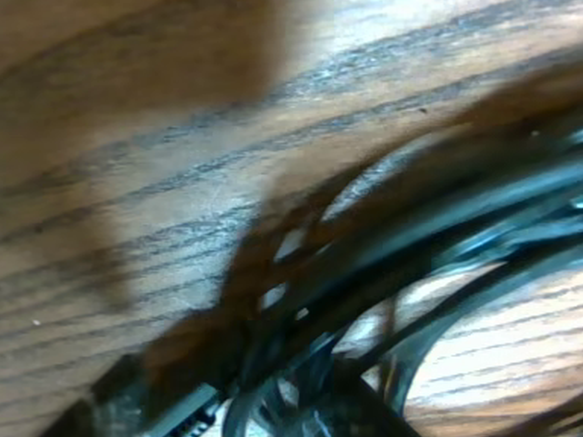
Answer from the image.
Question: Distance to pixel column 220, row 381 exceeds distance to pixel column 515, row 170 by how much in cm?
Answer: approx. 2.1 centimetres

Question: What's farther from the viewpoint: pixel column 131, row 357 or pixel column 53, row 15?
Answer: pixel column 131, row 357

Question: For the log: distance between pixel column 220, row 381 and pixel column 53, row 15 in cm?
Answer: approx. 7.2 centimetres

